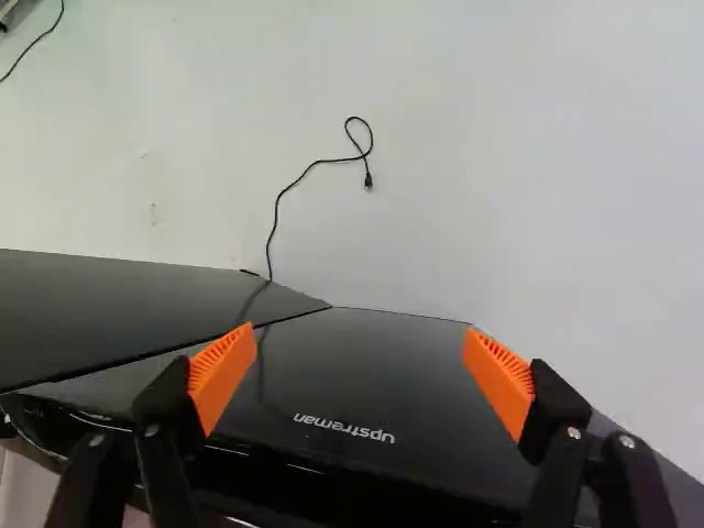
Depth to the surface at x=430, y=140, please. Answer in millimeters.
The depth is 931 millimeters.
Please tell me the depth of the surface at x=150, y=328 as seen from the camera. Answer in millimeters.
Estimated at 328 millimeters.
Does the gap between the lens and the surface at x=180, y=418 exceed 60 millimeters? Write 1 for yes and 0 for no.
1
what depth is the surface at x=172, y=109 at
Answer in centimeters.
I'd estimate 115.5 centimeters.
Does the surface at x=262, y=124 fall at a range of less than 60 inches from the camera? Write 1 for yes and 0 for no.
1
